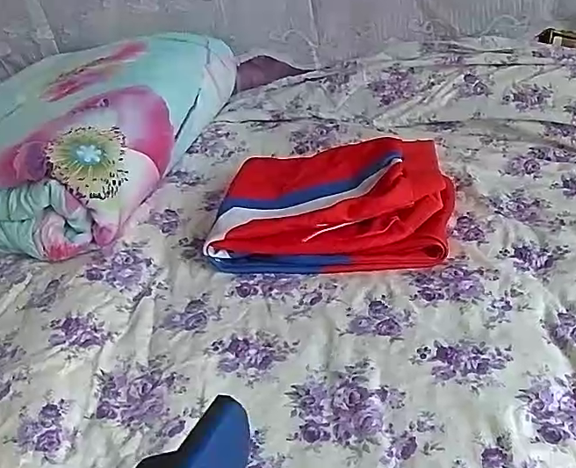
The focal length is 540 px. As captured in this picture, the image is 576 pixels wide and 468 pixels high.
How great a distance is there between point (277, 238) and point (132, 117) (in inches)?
9.57

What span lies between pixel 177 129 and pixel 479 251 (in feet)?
1.29

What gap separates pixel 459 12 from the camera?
2.270 feet

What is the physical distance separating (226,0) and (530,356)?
2.249 ft

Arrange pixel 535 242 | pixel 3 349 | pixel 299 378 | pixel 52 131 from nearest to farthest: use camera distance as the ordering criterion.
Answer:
1. pixel 299 378
2. pixel 3 349
3. pixel 535 242
4. pixel 52 131

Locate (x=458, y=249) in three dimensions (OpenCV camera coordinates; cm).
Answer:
(15.9, 1.5, 48.9)

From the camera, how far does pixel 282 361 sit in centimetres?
39.8

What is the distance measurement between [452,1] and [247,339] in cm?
55.0

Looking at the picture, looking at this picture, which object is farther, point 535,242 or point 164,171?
point 164,171

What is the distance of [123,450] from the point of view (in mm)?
346

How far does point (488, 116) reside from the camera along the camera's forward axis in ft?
2.11

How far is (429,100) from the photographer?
0.68 metres

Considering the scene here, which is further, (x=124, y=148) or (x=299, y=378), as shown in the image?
(x=124, y=148)

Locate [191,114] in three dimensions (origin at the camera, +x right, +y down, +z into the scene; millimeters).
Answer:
(-132, -155, 700)

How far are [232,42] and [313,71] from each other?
144mm

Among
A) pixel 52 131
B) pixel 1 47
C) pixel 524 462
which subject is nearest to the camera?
pixel 524 462

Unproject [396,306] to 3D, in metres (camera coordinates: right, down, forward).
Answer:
(0.087, 0.059, 0.432)

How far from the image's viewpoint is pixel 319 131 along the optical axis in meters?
0.71

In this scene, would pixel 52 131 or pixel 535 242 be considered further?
pixel 52 131

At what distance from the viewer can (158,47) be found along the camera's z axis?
750 mm

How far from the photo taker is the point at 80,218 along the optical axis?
0.53 m

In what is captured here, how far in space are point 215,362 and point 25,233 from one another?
0.29 meters

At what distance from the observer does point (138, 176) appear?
1.874 feet
